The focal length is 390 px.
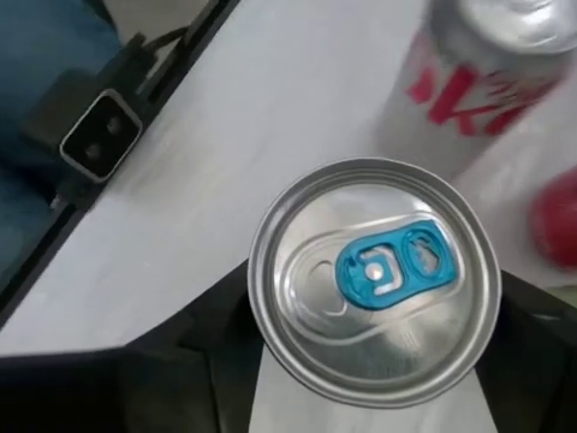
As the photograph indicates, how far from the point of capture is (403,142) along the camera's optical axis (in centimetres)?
21.2

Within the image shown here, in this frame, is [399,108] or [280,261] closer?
[280,261]

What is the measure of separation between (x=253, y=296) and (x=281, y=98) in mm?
211

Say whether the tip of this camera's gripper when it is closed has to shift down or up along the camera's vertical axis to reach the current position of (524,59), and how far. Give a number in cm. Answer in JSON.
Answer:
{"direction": "up", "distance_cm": 7.6}

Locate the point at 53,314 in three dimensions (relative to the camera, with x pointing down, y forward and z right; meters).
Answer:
(0.056, 0.236, -0.134)

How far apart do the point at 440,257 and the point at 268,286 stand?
0.124 ft

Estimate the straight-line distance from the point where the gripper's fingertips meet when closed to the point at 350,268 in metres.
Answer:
0.026

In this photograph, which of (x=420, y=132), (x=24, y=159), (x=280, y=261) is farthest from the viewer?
(x=24, y=159)

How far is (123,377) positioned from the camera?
0.141 feet

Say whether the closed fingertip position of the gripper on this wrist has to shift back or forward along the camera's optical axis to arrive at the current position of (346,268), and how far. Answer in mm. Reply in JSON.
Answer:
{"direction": "back", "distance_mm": 25}

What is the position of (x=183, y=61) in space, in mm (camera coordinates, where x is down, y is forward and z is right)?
(-106, 275, -71)

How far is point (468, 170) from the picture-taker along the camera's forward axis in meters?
0.250

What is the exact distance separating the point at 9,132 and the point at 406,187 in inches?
15.55

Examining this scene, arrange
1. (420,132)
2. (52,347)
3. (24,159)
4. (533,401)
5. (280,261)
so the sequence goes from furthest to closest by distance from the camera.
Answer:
(24,159)
(52,347)
(420,132)
(280,261)
(533,401)

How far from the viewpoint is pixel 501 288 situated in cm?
7.6

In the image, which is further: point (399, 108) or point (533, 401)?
point (399, 108)

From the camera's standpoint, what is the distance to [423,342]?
7.8 centimetres

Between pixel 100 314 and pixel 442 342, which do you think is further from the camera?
pixel 100 314

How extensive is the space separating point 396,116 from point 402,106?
0.011 metres

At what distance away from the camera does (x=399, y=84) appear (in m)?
0.193

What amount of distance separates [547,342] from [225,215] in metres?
0.206

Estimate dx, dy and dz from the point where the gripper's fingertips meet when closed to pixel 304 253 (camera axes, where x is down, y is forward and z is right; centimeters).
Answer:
(-1.1, -2.2, -1.8)

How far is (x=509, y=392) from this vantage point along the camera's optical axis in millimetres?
72

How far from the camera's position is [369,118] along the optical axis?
26.2cm

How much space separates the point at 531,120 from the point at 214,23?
9.31 inches

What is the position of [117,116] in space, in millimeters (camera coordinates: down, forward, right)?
(-56, 228, -95)

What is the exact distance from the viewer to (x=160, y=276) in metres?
0.240
